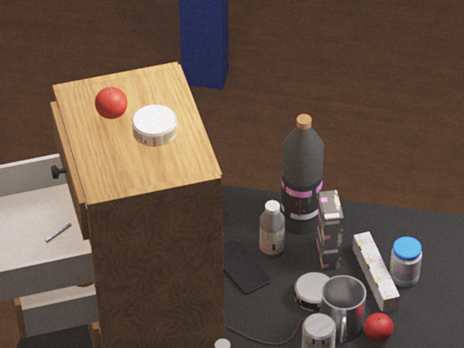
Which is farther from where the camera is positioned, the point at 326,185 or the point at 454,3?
the point at 454,3

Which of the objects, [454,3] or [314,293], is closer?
[314,293]

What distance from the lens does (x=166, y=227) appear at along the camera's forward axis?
9.624 ft

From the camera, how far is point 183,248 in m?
2.988

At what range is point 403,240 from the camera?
3.314m

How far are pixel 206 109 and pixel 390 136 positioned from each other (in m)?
0.587

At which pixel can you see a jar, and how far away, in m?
(405, 262), 3.293 m

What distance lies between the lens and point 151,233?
9.628ft

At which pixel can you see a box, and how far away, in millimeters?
[375,272], 3319 millimeters

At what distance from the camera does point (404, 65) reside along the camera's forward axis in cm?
510.1

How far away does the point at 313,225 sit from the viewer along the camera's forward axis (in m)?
3.450

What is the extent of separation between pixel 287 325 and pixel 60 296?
483mm

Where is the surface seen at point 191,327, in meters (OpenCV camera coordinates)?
(-0.081, 0.310, 3.164)

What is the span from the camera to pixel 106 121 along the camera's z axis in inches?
117.56

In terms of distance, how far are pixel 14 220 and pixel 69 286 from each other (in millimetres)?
212

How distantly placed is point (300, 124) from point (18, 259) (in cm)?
65.2

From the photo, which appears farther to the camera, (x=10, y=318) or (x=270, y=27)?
(x=270, y=27)

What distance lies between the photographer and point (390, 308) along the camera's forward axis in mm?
3296

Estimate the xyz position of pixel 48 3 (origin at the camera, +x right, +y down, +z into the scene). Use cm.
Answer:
(-62.3, -57.9, 533.4)
